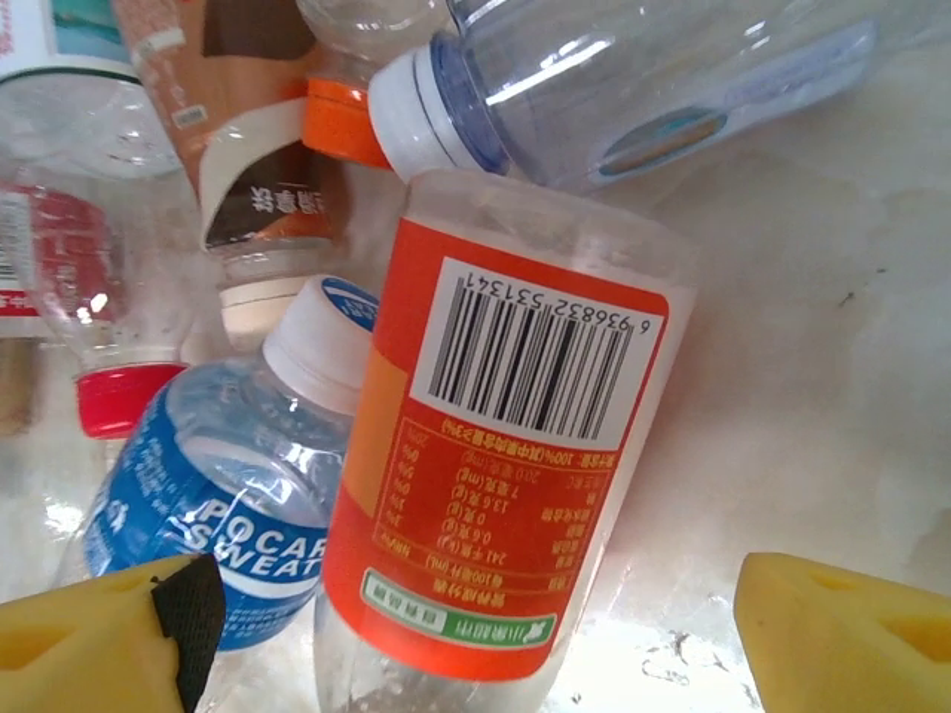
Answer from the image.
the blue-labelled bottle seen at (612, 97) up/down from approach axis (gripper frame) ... Up 6.9 centimetres.
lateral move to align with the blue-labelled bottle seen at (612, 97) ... Right 3.4 centimetres.
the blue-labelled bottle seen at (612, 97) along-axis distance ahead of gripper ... 8.9 centimetres.
